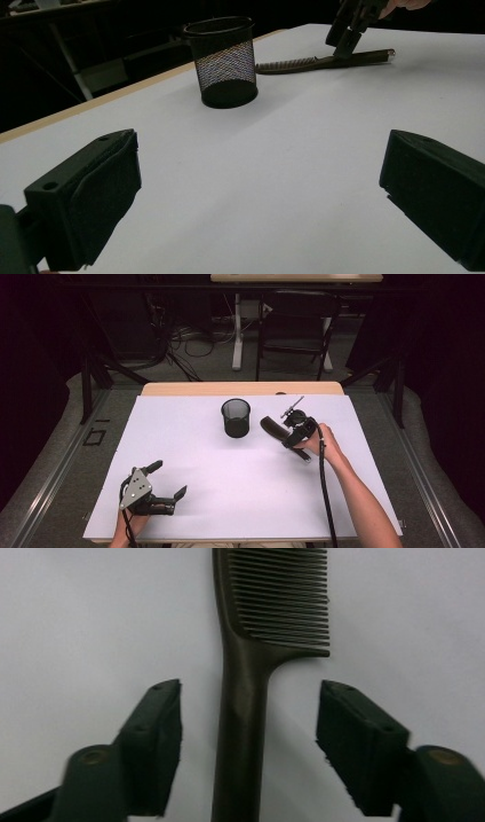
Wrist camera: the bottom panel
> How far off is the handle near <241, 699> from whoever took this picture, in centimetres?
Looks like 12 cm.
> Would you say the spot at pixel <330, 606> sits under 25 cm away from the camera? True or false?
true
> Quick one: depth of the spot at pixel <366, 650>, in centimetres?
Roughly 14 cm from the viewpoint.
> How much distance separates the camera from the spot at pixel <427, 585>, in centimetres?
15 cm, roughly.
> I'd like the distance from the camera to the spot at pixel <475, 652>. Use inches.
Depth: 6 in.
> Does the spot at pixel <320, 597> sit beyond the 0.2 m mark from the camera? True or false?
false
